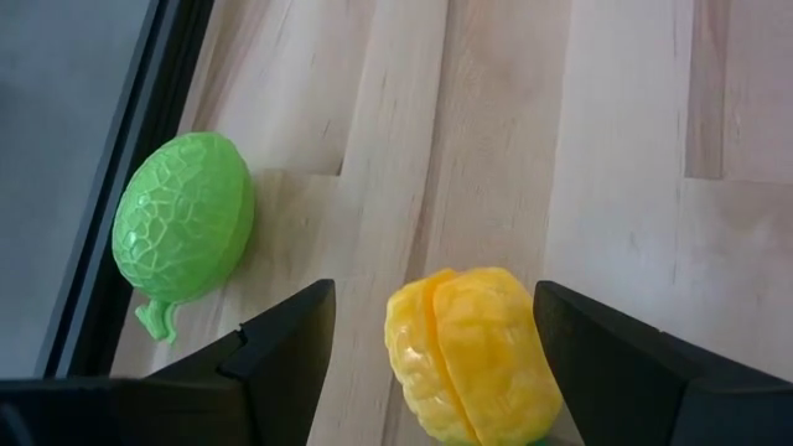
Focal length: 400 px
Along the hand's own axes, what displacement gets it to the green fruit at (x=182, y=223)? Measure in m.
0.087 m to the left, then 0.008 m up, then 0.037 m forward
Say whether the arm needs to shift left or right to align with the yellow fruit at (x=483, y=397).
Right
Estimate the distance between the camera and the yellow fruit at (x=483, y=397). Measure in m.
0.109 m
